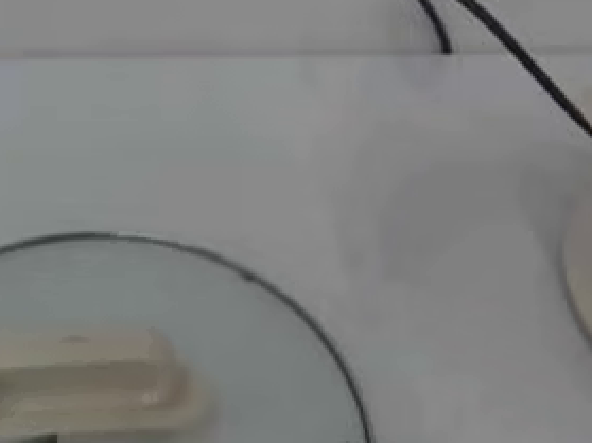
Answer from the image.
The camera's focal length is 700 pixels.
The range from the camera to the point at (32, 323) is 358 millimeters.
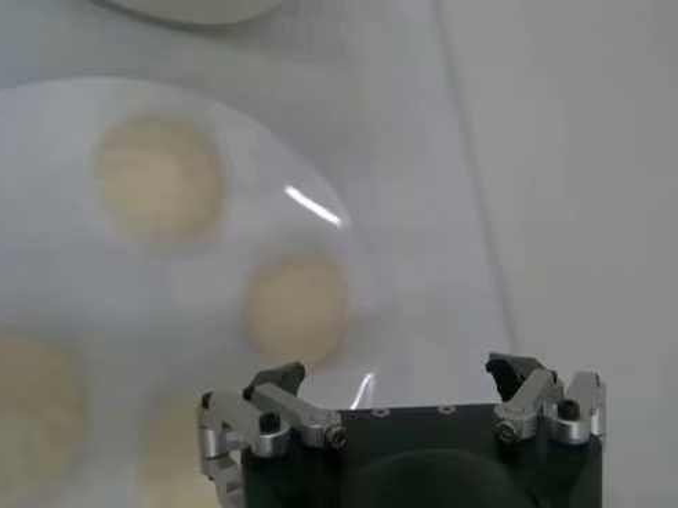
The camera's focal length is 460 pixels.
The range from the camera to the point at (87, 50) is 329 millimeters.
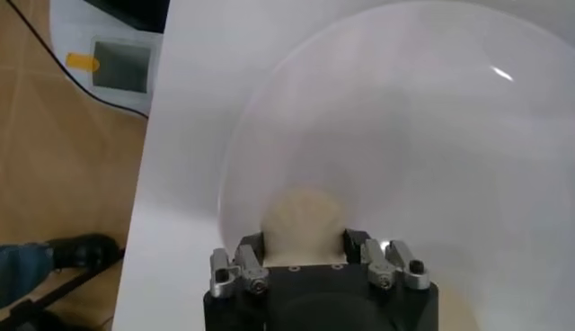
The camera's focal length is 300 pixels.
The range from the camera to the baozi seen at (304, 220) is 227 millimeters.
